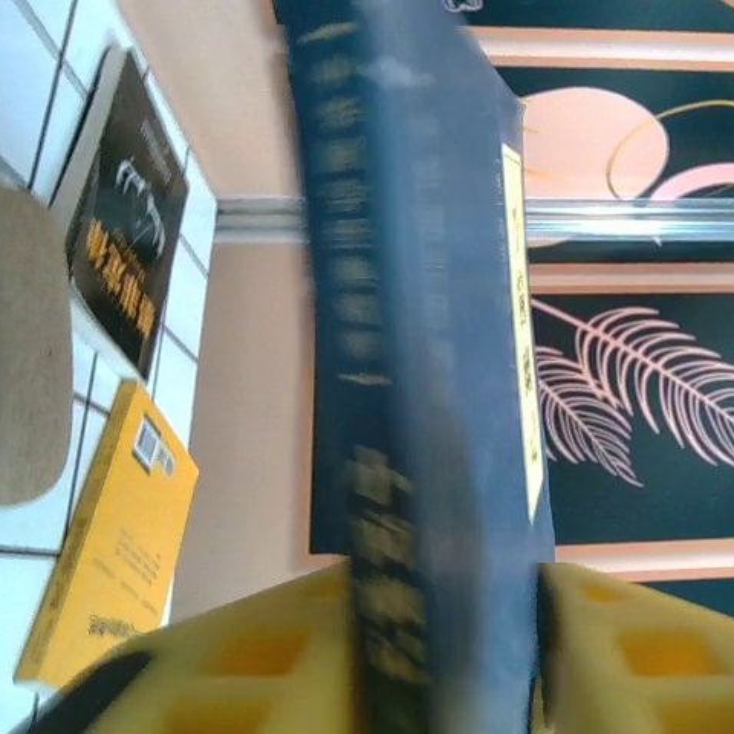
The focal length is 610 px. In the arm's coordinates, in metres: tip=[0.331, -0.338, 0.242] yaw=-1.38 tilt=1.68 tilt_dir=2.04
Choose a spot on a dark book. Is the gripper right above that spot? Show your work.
Dark book: at (120, 199)
Where the gripper would land: left of the picture
Gap right in the picture ~ -0.379 m (measured in the arm's xy plane; from this camera angle, the point appears right of the landing spot)
Gap up in the picture ~ -0.094 m
Picture right, in the arm's axes = (cos(yaw), sin(yaw)) = (cos(-1.38), sin(-1.38)) = (0.190, -0.982)
Picture up, in the arm's axes = (-sin(yaw), cos(yaw)) = (0.982, 0.190)
Move = gap right * picture right + gap up * picture up = -0.379 * (0.190, -0.982) + (-0.094) * (0.982, 0.190) = (-0.164, 0.354) m
Goal = tip + move = (0.331, -0.338) + (-0.164, 0.354) = (0.167, 0.016) m
Distance to move = sqrt((-0.164)**2 + 0.354**2) = 0.390 m
Lined up (within 0.02 m)? 0.390 >= 0.02, so no
